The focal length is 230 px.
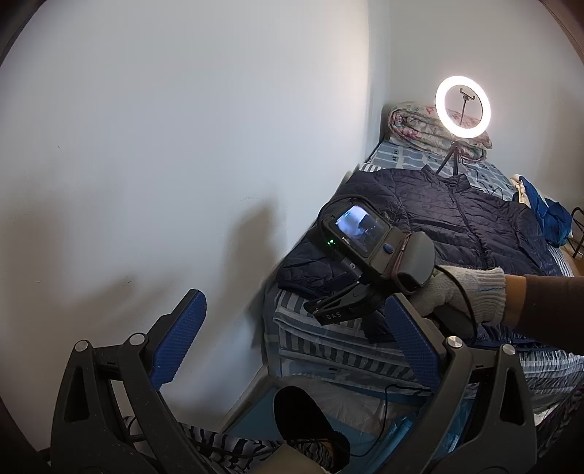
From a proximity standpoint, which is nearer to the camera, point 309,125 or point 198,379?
point 198,379

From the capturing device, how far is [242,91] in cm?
20.8

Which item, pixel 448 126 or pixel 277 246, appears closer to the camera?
pixel 277 246

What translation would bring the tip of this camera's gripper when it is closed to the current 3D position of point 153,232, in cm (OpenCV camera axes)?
(-11.7, -3.4, 3.6)

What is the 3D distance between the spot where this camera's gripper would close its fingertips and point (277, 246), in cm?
27.1

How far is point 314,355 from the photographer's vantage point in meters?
0.347

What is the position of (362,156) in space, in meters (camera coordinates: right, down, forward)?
(0.311, -0.326, 0.917)

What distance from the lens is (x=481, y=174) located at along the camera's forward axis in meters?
0.977

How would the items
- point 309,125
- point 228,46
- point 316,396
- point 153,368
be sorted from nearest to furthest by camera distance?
point 153,368 < point 228,46 < point 309,125 < point 316,396

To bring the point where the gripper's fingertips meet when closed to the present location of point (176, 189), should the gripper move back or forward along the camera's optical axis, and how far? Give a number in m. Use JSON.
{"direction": "forward", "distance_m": 0.048}

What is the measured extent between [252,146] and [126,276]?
7.87 inches

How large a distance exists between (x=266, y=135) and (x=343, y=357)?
0.354m

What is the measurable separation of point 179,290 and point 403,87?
6.438 feet

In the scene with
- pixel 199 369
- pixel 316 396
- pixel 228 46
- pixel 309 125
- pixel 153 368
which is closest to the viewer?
pixel 153 368

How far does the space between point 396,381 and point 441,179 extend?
0.756 m

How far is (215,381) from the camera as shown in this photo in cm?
30.6

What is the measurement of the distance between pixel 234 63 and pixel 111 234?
196mm

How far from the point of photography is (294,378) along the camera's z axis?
1.650 ft

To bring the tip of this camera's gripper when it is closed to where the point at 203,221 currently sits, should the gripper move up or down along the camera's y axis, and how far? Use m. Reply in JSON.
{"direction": "up", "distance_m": 0.045}

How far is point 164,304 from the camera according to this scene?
0.194 m

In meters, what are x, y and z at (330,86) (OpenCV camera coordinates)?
(0.086, -0.318, 0.418)

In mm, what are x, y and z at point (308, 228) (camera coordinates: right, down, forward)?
(38, -6, 518)

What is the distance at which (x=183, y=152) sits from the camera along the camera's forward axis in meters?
0.172

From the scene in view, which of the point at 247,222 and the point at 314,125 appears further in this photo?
the point at 314,125

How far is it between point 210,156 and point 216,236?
0.300 feet

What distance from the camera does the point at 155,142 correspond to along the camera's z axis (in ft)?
0.465

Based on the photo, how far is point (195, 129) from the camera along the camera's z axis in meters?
0.175
